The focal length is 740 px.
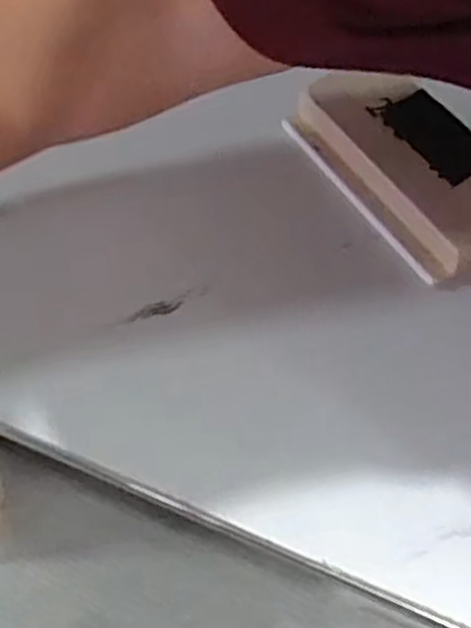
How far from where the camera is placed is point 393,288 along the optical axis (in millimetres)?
294

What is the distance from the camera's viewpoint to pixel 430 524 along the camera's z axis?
9.99 inches

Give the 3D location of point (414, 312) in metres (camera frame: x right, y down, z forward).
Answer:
(0.070, -0.001, 0.290)

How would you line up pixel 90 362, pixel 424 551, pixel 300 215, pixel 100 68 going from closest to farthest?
pixel 100 68 < pixel 424 551 < pixel 90 362 < pixel 300 215

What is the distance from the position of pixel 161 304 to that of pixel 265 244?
51 mm

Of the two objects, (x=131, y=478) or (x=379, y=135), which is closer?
(x=131, y=478)

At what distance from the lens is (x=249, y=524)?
0.833 ft

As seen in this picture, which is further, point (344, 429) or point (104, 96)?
point (344, 429)

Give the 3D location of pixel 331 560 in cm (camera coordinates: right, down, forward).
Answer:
(3.2, 8.1, 24.8)

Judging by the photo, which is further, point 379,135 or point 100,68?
point 379,135

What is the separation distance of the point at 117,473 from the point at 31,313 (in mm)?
72

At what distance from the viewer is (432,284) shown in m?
0.290

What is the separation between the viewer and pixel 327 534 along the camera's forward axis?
9.93 inches

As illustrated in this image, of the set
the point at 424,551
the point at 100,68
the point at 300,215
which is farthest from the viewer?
the point at 300,215

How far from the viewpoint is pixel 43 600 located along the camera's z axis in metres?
0.853

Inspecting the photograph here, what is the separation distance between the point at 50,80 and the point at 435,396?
0.175 m

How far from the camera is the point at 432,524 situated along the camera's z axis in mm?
254

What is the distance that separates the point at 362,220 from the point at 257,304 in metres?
0.058

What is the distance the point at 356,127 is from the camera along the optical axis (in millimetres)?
305

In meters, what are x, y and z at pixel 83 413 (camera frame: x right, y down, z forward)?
(-0.055, 0.036, 0.269)

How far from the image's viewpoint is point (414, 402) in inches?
10.89

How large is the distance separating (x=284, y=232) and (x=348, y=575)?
135 mm

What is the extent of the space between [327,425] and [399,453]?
2.7 centimetres
